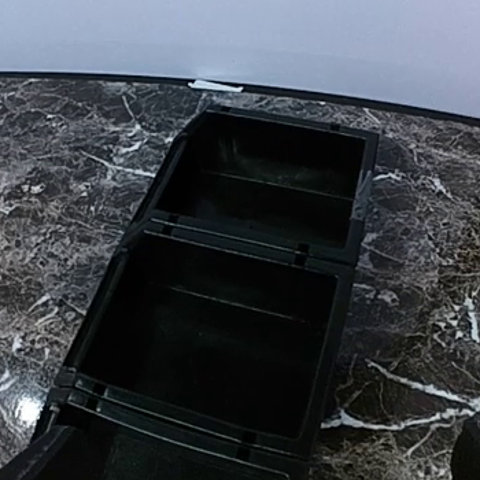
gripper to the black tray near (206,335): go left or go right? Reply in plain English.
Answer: The answer is left.
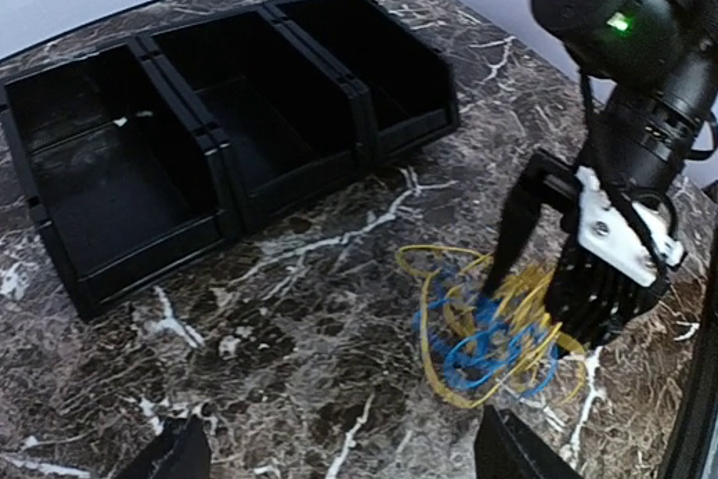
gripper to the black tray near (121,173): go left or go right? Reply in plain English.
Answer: The answer is left.
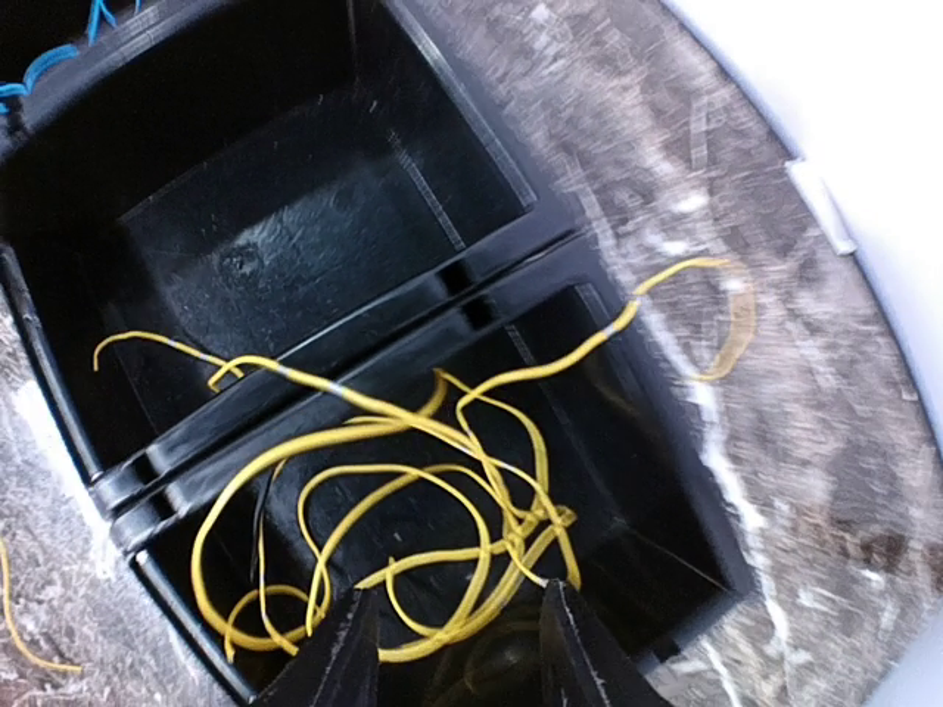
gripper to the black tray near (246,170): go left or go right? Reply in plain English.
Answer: The answer is left.
